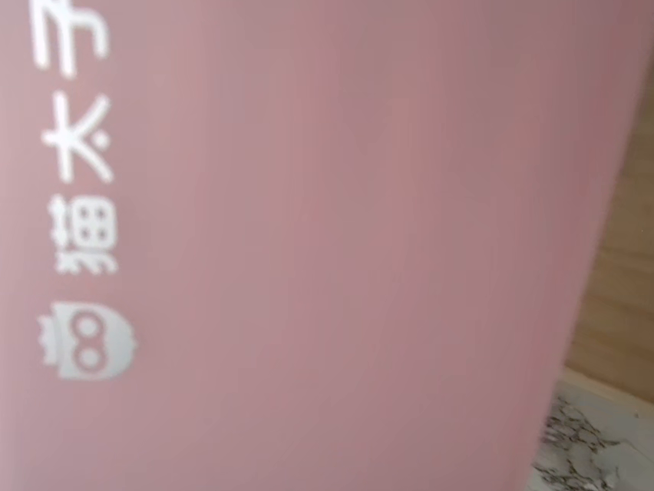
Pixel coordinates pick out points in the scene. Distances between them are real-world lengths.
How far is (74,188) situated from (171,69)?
1.5 centimetres

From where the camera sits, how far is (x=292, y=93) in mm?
53

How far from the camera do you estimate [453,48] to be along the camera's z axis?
56mm

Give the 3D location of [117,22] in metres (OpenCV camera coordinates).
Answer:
(-0.020, -0.020, 0.048)

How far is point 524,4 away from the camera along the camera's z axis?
0.186ft

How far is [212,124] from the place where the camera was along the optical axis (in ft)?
0.168

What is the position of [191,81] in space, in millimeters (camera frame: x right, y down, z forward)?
(-14, -15, 50)

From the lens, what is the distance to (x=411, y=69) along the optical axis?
2.17 inches

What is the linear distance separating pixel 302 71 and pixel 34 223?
0.102 ft

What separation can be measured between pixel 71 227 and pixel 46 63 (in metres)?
0.015

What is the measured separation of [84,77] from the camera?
0.048m

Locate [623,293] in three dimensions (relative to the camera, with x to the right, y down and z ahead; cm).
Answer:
(12.1, 2.0, 24.6)

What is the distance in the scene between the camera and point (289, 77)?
2.06 inches

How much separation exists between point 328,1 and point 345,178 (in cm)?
1.6

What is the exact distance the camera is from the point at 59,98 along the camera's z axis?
0.048 meters

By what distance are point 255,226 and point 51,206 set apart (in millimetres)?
22

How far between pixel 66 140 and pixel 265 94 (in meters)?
0.020

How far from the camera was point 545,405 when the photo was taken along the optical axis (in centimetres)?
7.0
